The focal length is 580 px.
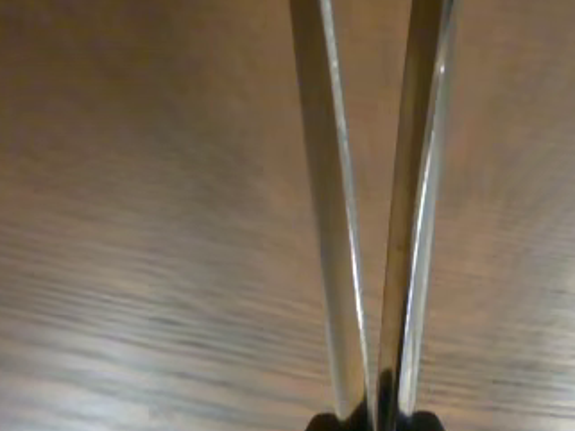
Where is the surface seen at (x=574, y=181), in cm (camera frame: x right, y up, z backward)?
(5.8, 0.7, -11.1)

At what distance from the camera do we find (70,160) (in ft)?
0.42

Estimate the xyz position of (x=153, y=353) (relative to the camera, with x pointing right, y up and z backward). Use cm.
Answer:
(-3.2, -3.3, -14.6)

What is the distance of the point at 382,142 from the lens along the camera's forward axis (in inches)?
4.51

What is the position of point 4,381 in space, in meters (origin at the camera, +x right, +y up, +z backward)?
(-0.070, -0.042, -0.157)

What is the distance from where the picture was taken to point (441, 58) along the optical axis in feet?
0.35

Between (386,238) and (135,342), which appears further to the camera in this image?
(135,342)

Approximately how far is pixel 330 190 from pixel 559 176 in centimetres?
4.7

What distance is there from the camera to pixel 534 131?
108mm

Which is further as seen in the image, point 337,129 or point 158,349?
point 158,349

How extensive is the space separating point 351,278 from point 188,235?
0.04 m

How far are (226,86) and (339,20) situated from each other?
25mm

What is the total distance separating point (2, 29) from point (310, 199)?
0.216 feet

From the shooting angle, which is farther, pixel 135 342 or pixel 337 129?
pixel 135 342

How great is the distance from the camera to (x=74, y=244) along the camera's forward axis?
13.7 cm

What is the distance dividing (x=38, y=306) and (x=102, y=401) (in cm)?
3.0

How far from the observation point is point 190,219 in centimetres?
12.9

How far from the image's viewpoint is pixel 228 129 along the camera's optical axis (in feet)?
0.39

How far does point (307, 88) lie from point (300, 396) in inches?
2.99

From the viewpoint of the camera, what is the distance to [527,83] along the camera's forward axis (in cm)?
10.5

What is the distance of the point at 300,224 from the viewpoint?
12.5 cm
